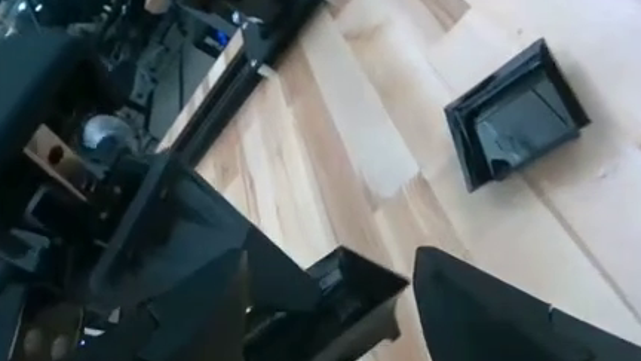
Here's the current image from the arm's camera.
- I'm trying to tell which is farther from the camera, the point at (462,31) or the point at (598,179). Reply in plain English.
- The more distant is the point at (462,31).
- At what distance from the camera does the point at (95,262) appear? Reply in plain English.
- It's 0.157 m away.
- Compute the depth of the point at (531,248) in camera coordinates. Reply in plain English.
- 0.226 m.
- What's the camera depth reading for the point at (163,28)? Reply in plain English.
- 4.269 m, roughly.
